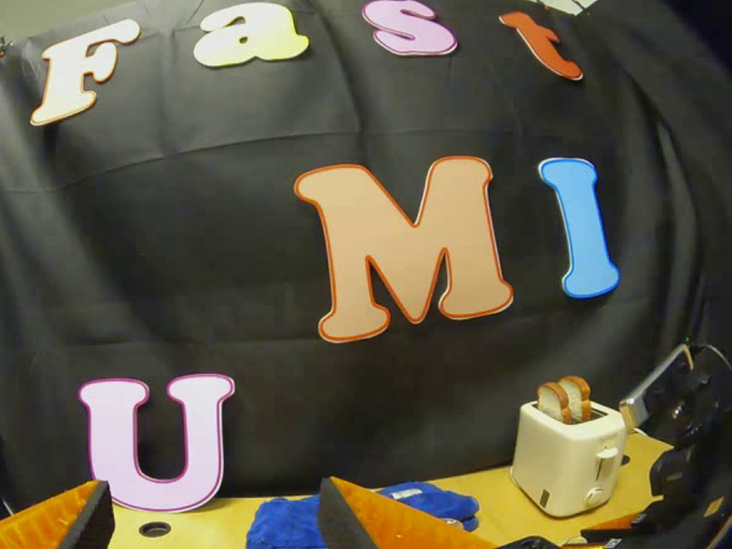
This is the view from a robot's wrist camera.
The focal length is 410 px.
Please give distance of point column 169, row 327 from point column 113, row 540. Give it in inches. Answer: 16.1
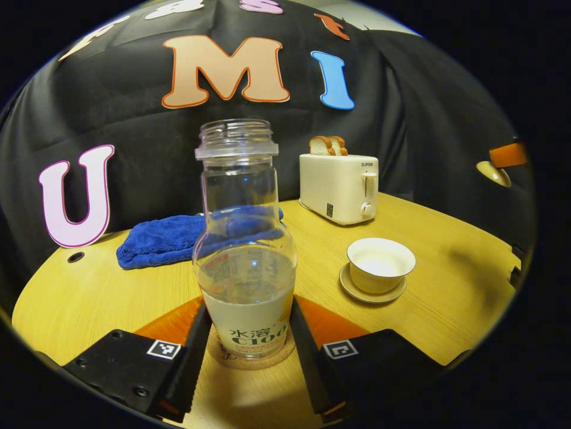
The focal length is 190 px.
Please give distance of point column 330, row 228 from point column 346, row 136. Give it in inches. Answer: 15.6
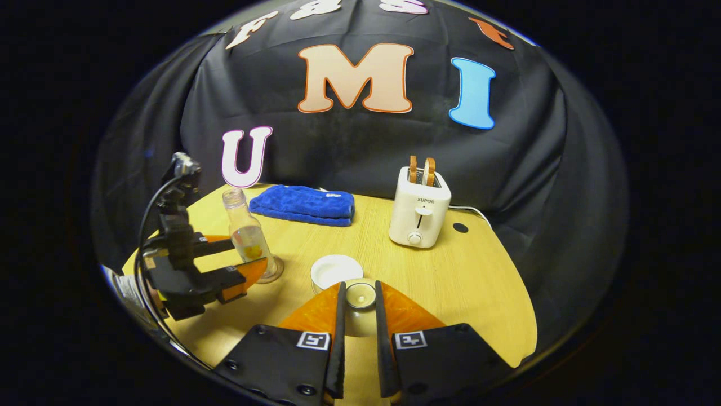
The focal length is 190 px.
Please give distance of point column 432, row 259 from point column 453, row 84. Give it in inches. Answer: 23.8
